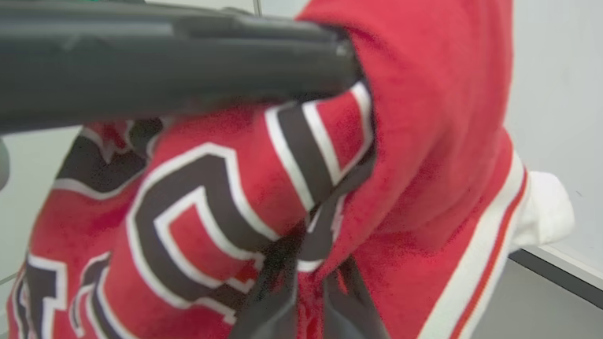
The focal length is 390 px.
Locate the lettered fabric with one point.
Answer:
[307, 261]

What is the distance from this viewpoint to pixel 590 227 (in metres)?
0.628

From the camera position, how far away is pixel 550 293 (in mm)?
676

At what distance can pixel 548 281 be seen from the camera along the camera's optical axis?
2.305 ft

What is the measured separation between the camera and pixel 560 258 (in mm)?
679

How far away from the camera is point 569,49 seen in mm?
574

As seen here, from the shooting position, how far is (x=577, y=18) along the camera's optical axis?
0.552 meters

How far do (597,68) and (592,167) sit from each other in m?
0.156

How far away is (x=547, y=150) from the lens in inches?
25.67

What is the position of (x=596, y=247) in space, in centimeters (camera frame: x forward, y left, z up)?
(63.0, -51.6, -13.4)

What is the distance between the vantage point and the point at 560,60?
23.16 inches

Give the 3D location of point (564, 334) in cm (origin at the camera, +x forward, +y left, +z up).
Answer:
(59.8, -45.0, -27.9)
